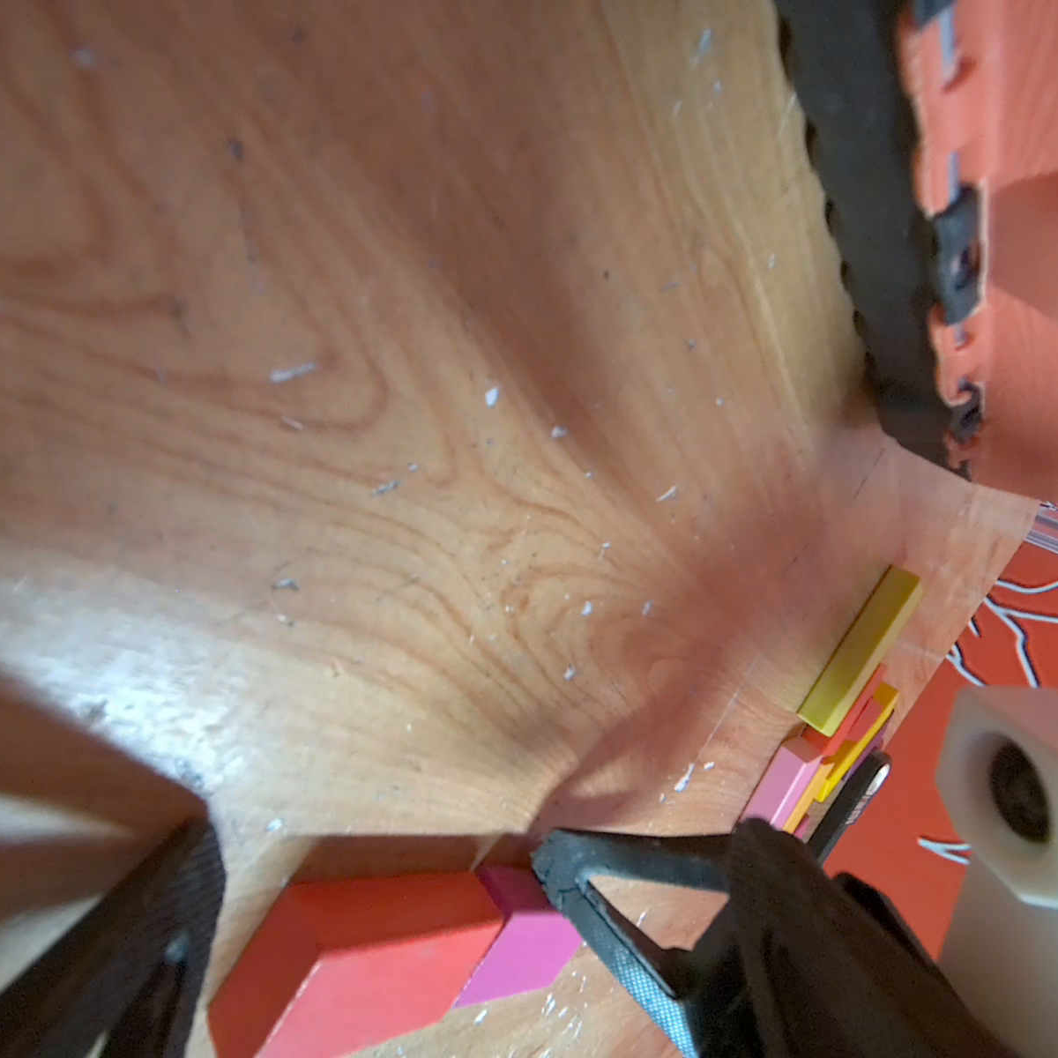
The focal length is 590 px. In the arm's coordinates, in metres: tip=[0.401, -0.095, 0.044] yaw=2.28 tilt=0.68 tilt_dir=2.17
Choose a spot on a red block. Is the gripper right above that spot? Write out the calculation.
Red block: pixel (390, 953)
Spot straight below the gripper: (384, 741)
Error right in the picture: about -0.010 m
Error up in the picture: about -0.040 m
Picture right, in the arm's axes = (cos(yaw), sin(yaw)) = (cos(2.28), sin(2.28)) = (-0.651, 0.759)
Picture up, in the arm's axes = (-sin(yaw), cos(yaw)) = (-0.759, -0.651)
Move = error right * picture right + error up * picture up = -0.010 * (-0.651, 0.759) + (-0.040) * (-0.759, -0.651) = (0.037, 0.018) m
New position = tip + move = (0.401, -0.095) + (0.037, 0.018) = (0.438, -0.077) m
Length of the move = sqrt(0.037^2 + 0.018^2) = 0.041 m
Lined up (within 0.02 m)? 0.041 >= 0.02, so no
